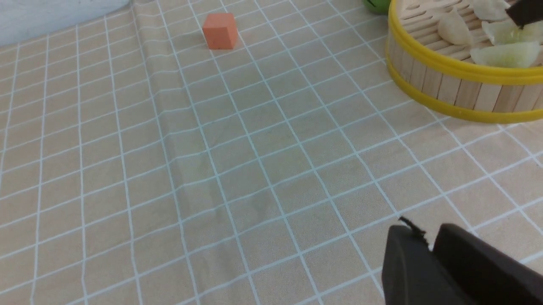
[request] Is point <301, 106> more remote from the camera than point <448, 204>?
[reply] Yes.
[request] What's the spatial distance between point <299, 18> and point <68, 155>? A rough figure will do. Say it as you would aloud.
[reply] Three hundred sixty-seven millimetres.
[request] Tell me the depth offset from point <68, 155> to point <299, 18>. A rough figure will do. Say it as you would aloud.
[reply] One hundred nine millimetres.
